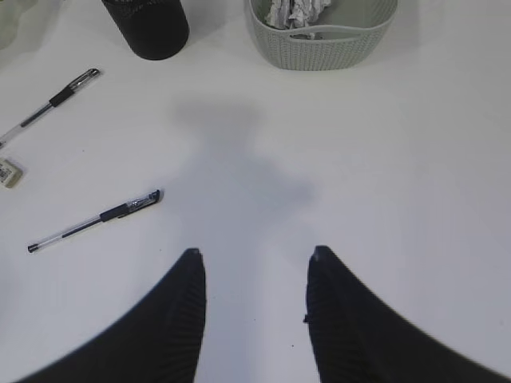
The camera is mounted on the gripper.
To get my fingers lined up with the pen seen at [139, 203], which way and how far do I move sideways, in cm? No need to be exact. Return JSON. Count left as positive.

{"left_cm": 12}

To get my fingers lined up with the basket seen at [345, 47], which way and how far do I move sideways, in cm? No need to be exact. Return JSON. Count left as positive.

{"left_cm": -10}

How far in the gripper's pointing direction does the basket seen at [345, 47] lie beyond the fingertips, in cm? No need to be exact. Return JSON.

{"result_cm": 32}

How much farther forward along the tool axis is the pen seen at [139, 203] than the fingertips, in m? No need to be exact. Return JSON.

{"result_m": 0.28}

